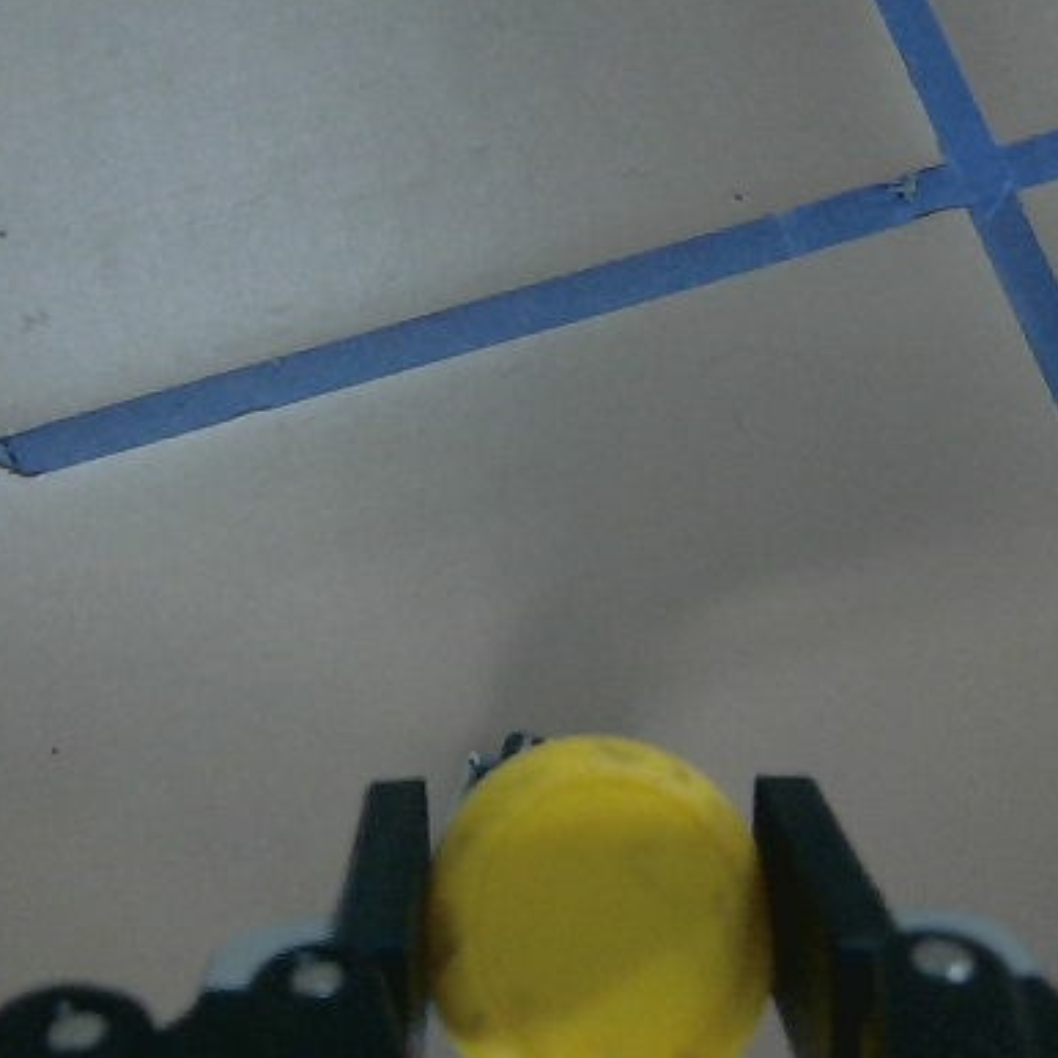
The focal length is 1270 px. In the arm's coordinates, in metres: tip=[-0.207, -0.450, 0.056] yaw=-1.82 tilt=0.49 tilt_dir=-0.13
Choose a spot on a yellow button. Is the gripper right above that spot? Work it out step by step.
Yellow button: pixel (596, 925)
Going straight down, the gripper lands at: (591, 863)
Gap right in the image ≈ 0.001 m
Gap up in the image ≈ -0.007 m
Image right, in the arm's axes = (cos(yaw), sin(yaw)) = (cos(-1.82), sin(-1.82)) = (-0.247, -0.969)
Image up, in the arm's axes = (-sin(yaw), cos(yaw)) = (0.969, -0.247)
Move = gap right × image right + gap up × image up = 0.001 × (-0.247, -0.969) + (-0.007) × (0.969, -0.247) = (-0.007, 0.001) m
Target = tip + move = (-0.207, -0.450) + (-0.007, 0.001) = (-0.214, -0.449) m
Length of the move = √((-0.007)² + 0.001²) = 0.007 m
Lined up (within 0.02 m)? 0.007 < 0.02, so yes
